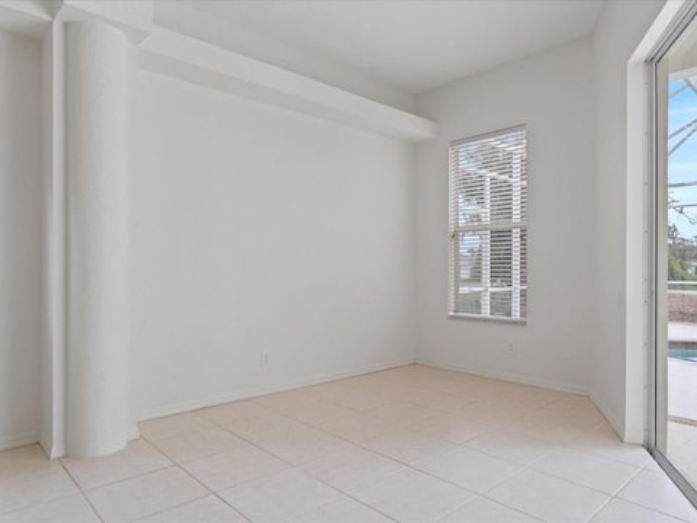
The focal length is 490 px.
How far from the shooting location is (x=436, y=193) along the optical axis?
18.2ft

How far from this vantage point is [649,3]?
266 cm

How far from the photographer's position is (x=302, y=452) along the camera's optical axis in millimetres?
3057

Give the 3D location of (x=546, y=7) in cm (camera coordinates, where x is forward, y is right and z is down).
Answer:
(380, 157, -201)

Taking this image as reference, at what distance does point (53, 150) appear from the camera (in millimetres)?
3106

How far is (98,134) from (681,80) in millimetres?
3387

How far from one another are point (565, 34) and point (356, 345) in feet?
11.7

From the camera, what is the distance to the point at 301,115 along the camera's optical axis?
4.73 metres

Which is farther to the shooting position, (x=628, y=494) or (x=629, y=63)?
(x=629, y=63)

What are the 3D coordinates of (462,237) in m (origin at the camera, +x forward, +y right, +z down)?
(5.34, 1.26, -0.26)

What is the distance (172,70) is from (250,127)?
79 cm

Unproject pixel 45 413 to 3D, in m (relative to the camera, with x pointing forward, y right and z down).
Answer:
(3.22, -1.88, 0.95)

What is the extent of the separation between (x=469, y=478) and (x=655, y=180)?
213 centimetres

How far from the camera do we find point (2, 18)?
305cm

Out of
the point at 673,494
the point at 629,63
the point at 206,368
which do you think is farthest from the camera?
the point at 206,368

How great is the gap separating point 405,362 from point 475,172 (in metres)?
2.29

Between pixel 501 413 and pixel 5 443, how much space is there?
3342 millimetres

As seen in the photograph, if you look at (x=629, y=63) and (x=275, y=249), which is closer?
(x=629, y=63)

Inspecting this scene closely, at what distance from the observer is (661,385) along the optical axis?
2.85 m

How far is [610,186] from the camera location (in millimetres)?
3511

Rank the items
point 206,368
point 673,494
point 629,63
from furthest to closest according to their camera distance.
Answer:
point 206,368 → point 629,63 → point 673,494

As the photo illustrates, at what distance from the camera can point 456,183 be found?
17.7ft

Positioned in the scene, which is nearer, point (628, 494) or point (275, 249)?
point (628, 494)
